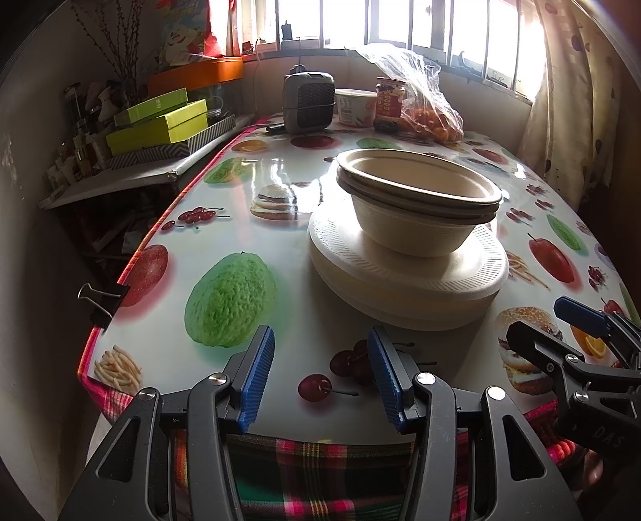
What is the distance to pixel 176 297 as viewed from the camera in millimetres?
178

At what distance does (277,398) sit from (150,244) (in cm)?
21.5

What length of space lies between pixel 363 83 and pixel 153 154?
64.1 cm

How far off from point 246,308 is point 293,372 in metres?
0.060

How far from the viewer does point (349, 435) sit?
113 mm

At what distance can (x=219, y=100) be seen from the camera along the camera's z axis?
54.5 cm

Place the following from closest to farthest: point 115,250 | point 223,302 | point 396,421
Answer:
point 396,421 < point 223,302 < point 115,250

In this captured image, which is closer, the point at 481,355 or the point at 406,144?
the point at 481,355

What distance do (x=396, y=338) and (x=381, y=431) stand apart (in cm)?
6.2

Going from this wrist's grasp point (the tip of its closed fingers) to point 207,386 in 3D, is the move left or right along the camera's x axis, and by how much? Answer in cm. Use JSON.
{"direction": "left", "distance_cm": 3.8}

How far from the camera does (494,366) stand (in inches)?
5.13

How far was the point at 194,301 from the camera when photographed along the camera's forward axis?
176 mm

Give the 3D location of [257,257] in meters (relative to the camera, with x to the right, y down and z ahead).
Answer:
(-0.053, -0.010, 0.208)

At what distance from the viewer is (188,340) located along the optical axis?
15.3cm

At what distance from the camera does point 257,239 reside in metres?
0.225

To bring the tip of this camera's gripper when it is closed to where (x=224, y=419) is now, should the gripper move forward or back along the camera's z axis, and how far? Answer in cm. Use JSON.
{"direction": "back", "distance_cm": 6.7}

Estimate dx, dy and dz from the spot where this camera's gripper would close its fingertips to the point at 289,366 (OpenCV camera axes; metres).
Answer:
(-0.017, 0.024, 0.011)

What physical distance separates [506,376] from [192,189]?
0.403m

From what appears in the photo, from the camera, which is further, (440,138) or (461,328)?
(440,138)

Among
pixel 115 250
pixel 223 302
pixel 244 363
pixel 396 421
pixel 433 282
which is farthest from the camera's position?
pixel 115 250

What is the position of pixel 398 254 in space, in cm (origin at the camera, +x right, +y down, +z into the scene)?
(5.8, -1.1, 17.3)

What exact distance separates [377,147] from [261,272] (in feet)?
1.123

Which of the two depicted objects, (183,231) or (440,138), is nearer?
(183,231)

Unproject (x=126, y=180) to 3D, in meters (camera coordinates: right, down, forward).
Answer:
(-0.414, -0.191, 0.384)

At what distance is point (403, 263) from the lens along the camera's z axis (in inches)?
6.59

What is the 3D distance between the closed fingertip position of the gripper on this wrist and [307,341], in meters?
0.027

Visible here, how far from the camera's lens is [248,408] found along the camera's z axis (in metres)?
0.072
